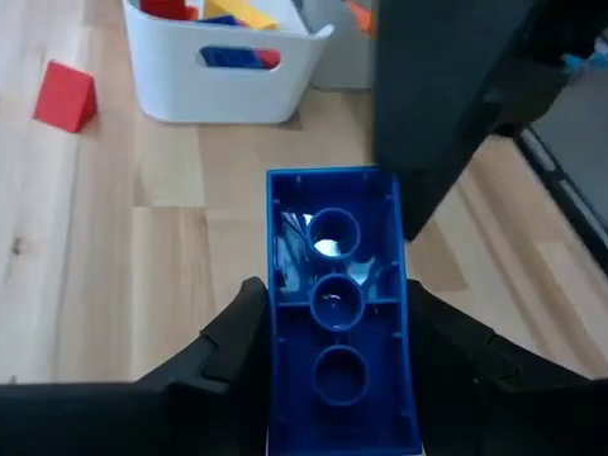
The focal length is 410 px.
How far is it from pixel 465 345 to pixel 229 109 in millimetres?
270

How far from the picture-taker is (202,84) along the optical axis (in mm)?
278

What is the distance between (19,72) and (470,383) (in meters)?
0.347

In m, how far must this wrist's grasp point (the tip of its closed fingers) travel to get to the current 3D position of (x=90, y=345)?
0.145

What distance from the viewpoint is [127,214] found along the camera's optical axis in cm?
24.4

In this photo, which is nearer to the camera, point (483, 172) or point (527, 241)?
point (527, 241)

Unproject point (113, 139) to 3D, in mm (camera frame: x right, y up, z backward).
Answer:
(-130, 60, -275)

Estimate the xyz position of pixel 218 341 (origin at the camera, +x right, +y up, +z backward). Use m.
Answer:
(-0.015, -0.020, -0.071)

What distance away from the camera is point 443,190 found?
0.397 feet

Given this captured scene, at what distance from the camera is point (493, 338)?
7.3cm

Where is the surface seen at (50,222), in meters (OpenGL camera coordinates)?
(-0.144, 0.003, -0.227)

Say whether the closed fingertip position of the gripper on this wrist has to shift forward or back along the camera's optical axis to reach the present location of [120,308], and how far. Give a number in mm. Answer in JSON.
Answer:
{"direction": "forward", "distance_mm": 101}

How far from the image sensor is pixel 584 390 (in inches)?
1.70

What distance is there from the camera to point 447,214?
328 millimetres

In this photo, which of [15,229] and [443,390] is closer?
[443,390]

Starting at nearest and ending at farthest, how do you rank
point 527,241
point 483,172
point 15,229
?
point 15,229
point 527,241
point 483,172

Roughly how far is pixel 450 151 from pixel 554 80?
86mm

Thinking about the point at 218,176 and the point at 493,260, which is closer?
the point at 218,176

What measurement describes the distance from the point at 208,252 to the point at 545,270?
0.850 ft

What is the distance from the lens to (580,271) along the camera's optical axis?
1.095 feet

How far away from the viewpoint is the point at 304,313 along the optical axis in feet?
0.308

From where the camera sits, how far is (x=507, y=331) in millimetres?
277

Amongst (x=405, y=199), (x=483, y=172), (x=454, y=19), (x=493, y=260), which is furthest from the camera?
(x=483, y=172)

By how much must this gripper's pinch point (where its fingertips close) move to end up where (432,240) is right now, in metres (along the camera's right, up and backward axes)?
(0.088, 0.011, -0.197)

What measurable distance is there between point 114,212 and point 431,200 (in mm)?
195

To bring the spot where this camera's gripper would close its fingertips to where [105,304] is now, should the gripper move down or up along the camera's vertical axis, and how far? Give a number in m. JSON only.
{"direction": "down", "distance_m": 0.020}
